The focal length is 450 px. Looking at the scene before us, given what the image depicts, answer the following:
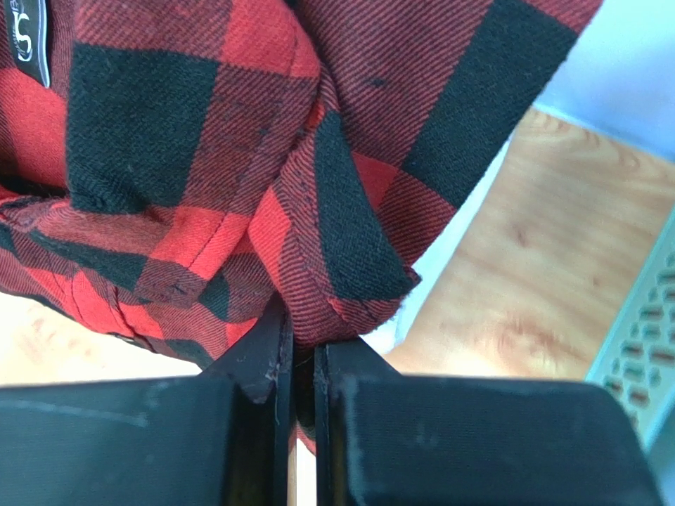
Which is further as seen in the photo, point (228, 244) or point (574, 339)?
point (574, 339)

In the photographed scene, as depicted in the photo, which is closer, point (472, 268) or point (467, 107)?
point (467, 107)

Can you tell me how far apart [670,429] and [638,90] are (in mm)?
190

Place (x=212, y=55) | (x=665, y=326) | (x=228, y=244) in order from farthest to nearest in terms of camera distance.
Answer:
(x=665, y=326) > (x=228, y=244) > (x=212, y=55)

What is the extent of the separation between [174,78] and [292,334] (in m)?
0.06

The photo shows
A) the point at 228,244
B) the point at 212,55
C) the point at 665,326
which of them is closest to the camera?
the point at 212,55

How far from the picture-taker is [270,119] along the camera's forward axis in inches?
3.59

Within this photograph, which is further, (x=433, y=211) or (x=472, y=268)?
(x=472, y=268)

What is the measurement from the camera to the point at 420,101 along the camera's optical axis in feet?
0.29

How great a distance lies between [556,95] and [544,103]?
0.045 ft

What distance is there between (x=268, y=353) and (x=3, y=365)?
0.39 metres

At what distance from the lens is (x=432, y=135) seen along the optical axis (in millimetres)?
93

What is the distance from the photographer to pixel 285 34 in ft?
0.28

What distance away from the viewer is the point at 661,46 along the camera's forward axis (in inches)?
9.45

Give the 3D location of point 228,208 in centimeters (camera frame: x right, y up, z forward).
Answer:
(-2.7, 1.1, 10.9)

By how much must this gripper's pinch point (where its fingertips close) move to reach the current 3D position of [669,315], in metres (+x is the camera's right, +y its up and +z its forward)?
(0.188, -0.017, 0.103)

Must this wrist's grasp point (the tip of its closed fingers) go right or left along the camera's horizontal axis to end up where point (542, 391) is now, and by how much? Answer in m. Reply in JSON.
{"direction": "right", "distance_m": 0.025}

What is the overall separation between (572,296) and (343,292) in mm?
273

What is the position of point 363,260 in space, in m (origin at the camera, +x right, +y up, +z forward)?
(0.005, -0.002, 0.094)

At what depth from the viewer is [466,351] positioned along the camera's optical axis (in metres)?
0.32

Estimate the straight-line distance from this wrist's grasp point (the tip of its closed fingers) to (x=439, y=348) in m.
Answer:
0.20

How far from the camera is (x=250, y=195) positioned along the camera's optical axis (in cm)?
10.5

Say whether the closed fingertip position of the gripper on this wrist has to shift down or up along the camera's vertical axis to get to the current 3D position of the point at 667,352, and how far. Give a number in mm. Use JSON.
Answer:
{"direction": "down", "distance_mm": 34}

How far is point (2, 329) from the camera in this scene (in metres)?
0.37

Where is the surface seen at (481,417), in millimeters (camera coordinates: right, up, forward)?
(10, -12, 33)

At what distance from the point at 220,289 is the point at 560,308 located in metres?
0.26

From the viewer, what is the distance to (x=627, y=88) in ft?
0.92
